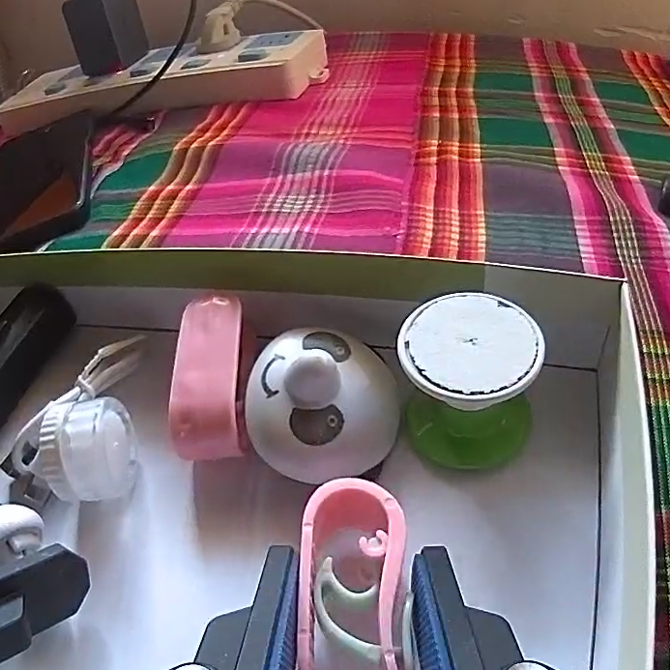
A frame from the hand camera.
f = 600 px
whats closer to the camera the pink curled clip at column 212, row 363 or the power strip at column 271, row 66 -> pink curled clip
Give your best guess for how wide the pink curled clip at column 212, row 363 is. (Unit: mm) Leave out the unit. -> 20
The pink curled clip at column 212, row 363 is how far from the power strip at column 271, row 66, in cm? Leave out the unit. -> 24.8
